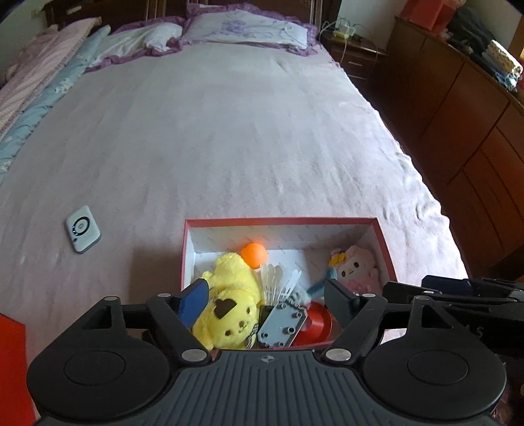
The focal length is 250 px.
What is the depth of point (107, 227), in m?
0.38
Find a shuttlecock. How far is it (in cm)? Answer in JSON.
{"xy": [275, 279], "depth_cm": 32.3}
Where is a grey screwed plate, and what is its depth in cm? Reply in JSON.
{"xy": [283, 326], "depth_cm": 30.1}
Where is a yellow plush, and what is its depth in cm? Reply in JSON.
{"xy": [229, 295], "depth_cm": 27.4}
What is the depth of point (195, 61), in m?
0.81
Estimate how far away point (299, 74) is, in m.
0.83
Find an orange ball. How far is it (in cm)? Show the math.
Position in the image: (253, 255)
Edges: (245, 243), (263, 264)
Size in the image = sqrt((263 - 245)^2 + (264 - 243)^2) = 28 px
Real size ≈ 4.1 cm
Distance = focal length * real size / size in the image = 250 * 4.1 / 28 = 36.6 cm
